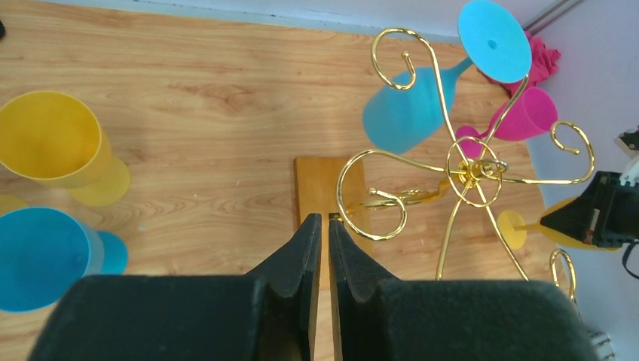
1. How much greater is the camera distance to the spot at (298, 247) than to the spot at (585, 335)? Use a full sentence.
Taking the spot at (585, 335) as the reference, the spot at (298, 247) is farther away by 7.4 centimeters.
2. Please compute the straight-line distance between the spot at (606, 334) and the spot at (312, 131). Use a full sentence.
From the spot at (606, 334) to the spot at (312, 131) it is 77.3 centimeters.
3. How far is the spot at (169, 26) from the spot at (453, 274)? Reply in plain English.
Straight-line distance, the spot at (169, 26) to the spot at (453, 274): 65.5 centimeters.
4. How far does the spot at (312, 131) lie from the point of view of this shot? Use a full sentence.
The spot at (312, 131) lies at roughly 57.0 centimeters from the camera.
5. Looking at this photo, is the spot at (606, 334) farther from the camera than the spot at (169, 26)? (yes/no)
yes
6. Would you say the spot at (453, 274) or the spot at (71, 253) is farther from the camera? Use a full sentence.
Given the spot at (453, 274) and the spot at (71, 253), the farther one from the lens is the spot at (453, 274).
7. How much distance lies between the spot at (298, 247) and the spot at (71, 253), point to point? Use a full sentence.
Going straight from the spot at (298, 247) to the spot at (71, 253) covers 35.8 centimeters.
